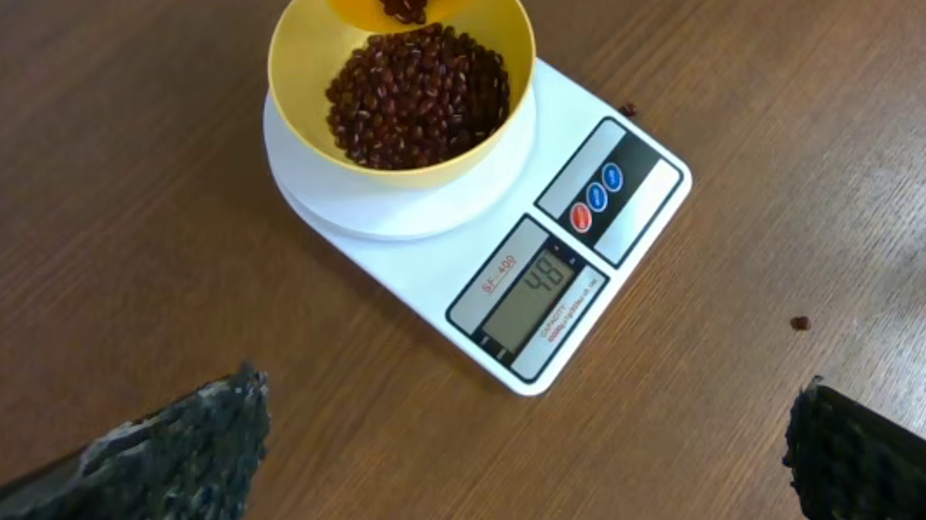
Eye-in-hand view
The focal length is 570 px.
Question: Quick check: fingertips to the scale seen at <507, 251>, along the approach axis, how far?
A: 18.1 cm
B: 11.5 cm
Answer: A

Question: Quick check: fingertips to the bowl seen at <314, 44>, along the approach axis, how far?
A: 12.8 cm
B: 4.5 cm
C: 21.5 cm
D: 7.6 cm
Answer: C

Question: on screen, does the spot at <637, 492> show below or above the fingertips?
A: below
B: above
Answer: A

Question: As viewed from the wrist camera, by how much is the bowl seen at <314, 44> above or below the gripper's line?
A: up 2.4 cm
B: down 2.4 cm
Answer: A

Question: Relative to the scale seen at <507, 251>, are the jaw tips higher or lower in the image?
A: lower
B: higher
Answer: A

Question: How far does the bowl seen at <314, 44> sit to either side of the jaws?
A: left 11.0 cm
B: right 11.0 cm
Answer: A

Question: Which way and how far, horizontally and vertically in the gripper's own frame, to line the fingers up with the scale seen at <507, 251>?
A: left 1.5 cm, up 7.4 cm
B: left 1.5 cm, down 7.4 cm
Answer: B

